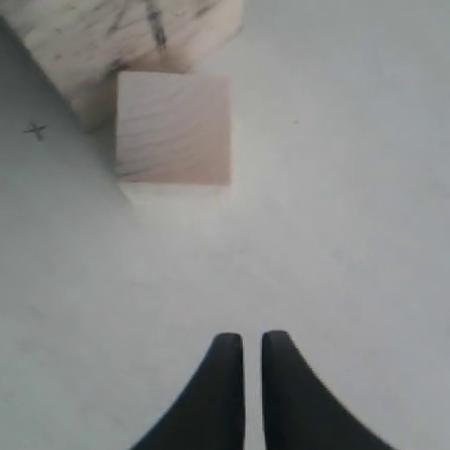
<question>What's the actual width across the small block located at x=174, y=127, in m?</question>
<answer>Something like 0.038 meters.</answer>
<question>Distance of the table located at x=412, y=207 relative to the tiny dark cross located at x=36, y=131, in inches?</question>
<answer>My estimate is 6.2 inches.</answer>
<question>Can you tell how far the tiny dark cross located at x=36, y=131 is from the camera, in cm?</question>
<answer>That's 20.8 centimeters.</answer>
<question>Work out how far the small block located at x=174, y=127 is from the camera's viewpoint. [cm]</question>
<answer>About 17.2 centimeters.</answer>
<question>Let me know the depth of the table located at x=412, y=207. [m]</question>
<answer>Somewhere near 0.215 meters.</answer>
